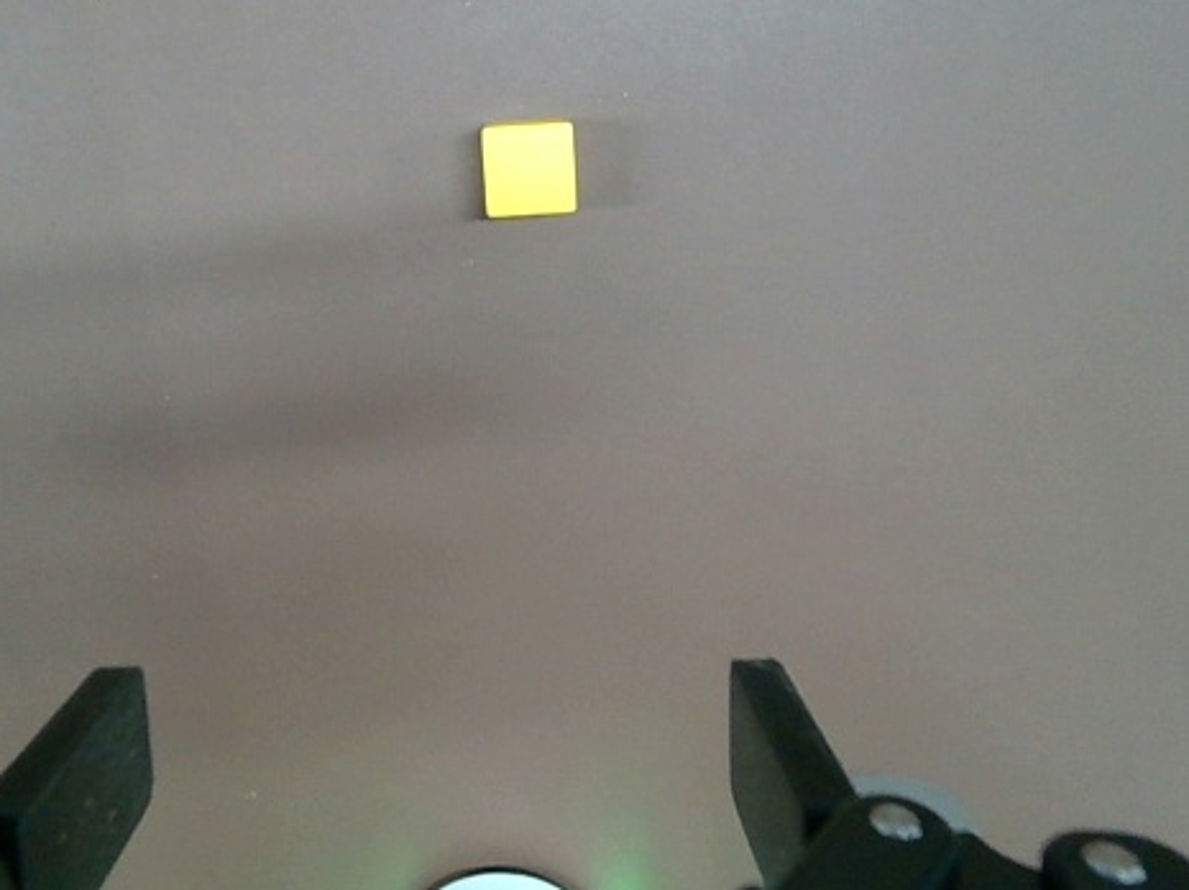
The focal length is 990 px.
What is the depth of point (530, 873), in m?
0.709
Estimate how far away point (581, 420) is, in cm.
62.7
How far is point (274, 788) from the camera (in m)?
0.698
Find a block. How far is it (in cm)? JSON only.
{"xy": [528, 170], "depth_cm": 56.6}
